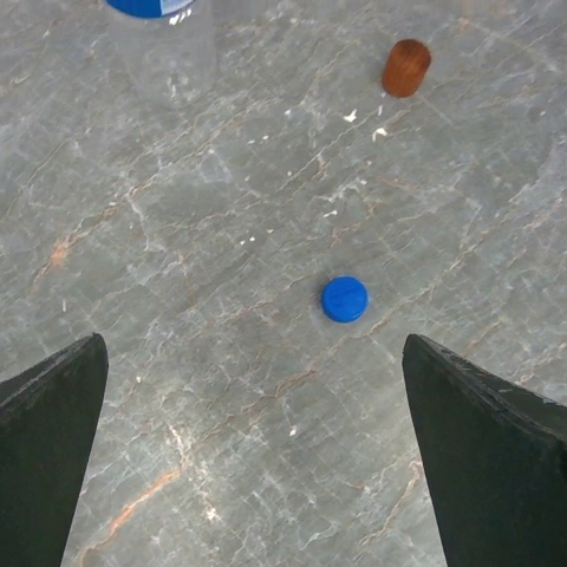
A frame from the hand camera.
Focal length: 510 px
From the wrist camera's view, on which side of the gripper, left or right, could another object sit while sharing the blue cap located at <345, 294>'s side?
Right.

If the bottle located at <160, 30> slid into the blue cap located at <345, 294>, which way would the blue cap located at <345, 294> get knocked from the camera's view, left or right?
Right.

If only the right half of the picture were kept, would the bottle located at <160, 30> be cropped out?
Yes.

